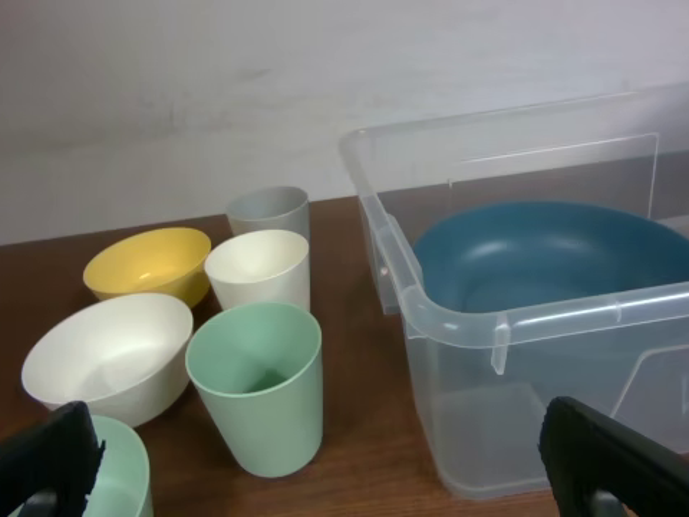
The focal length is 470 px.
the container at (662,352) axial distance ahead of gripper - 0.08 m
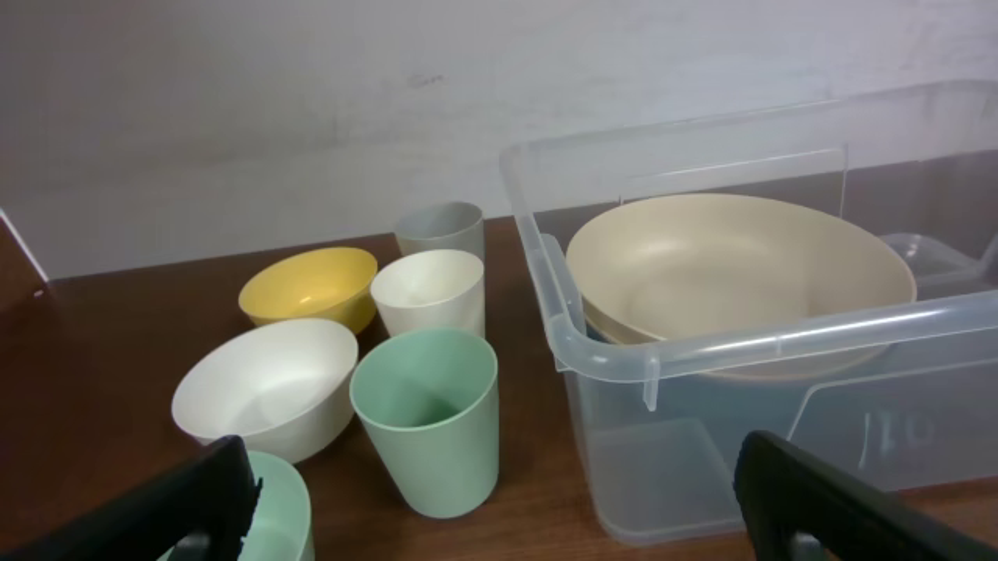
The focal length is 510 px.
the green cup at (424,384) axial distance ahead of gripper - 0.17 m
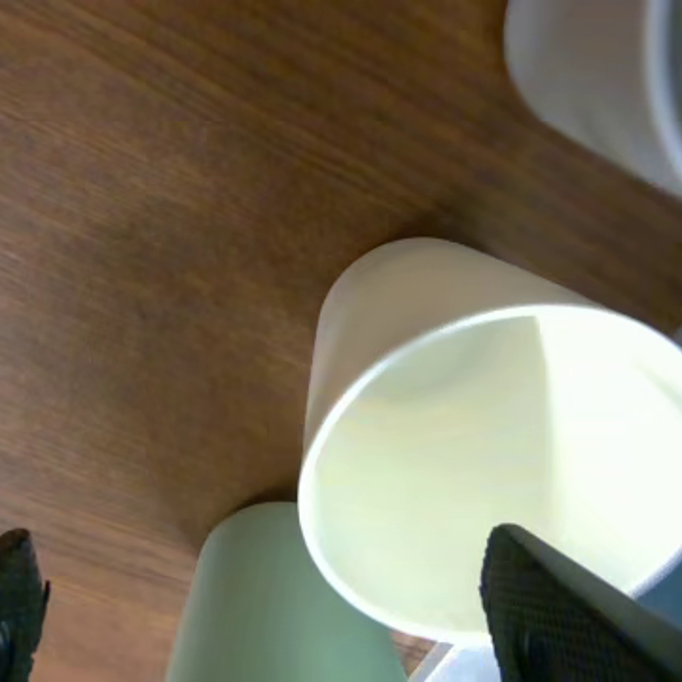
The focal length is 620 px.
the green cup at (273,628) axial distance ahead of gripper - 0.04 m
